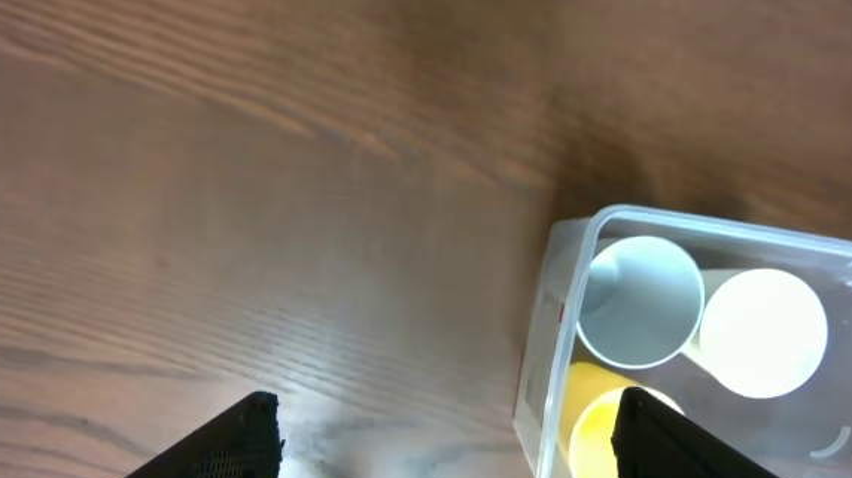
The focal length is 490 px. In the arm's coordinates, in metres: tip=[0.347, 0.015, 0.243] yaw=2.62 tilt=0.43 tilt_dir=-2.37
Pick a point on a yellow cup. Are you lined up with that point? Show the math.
Yellow cup: pixel (593, 384)
Where the gripper would land: (391, 273)
Offset right in the picture: about 0.121 m
Offset up in the picture: about -0.061 m
Picture right, in the arm's axes = (cos(yaw), sin(yaw)) = (cos(2.62), sin(2.62)) = (-0.867, 0.498)
Picture up, in the arm's axes = (-sin(yaw), cos(yaw)) = (-0.498, -0.867)
Move = offset right * picture right + offset up * picture up = 0.121 * (-0.867, 0.498) + (-0.061) * (-0.498, -0.867) = (-0.075, 0.113) m
Goal = tip + move = (0.347, 0.015) + (-0.075, 0.113) = (0.272, 0.128) m
Distance to move = sqrt((-0.075)^2 + 0.113^2) = 0.136 m
Lined up (within 0.02 m)? 0.136 >= 0.02, so no
